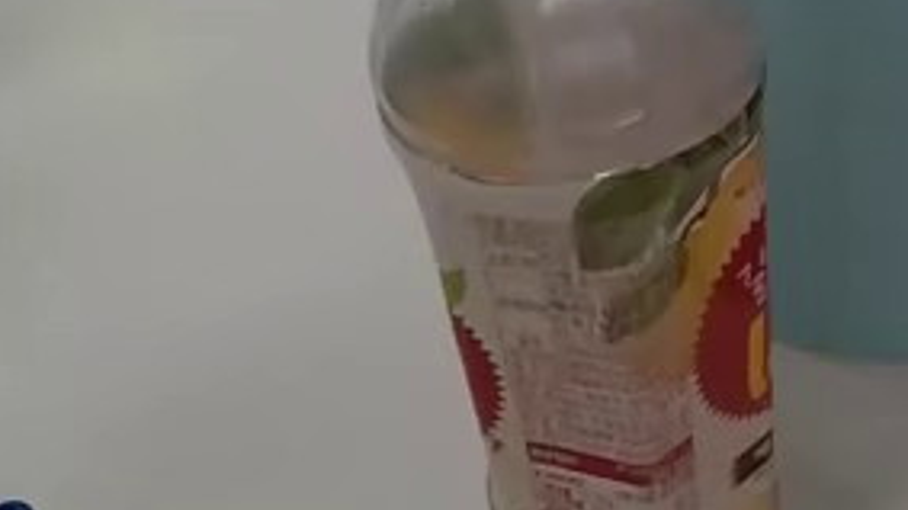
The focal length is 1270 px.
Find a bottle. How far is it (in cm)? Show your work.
Pixel: (582, 161)
Endpoints: (416, 190), (762, 93)
Size in the image = √((762 − 416)² + (190 − 93)²) = 359 px
True size ≈ 5.9 cm
Distance = focal length × true size / size in the image = 1270 × 5.9 / 359 = 20.9 cm
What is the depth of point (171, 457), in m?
0.35
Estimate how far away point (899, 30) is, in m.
0.27
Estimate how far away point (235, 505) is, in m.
0.33
